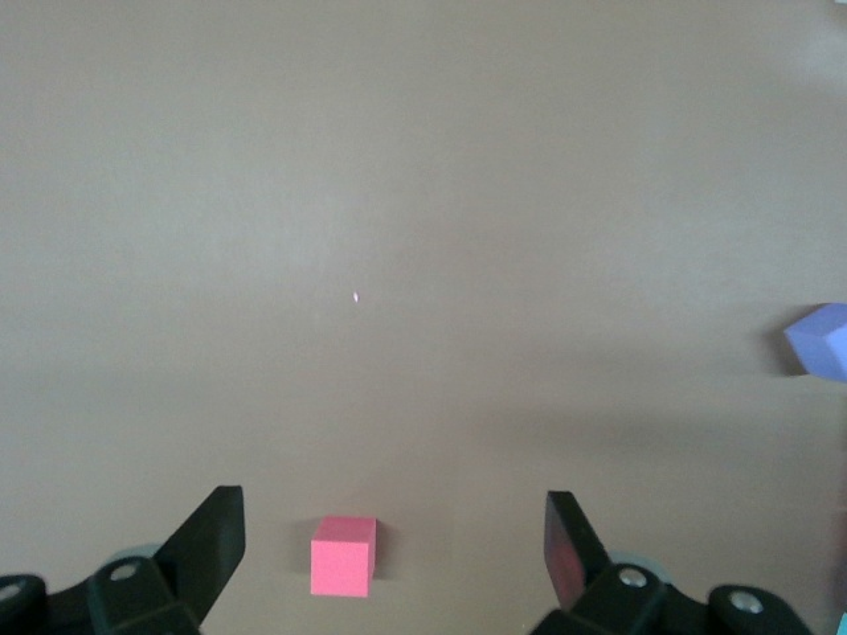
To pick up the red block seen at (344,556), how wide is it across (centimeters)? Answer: Just about 7 cm.
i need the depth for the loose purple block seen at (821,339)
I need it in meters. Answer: That's 0.51 m.
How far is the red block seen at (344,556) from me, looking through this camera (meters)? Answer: Approximately 0.53 m.
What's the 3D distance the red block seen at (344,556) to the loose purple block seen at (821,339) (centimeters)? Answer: 53 cm
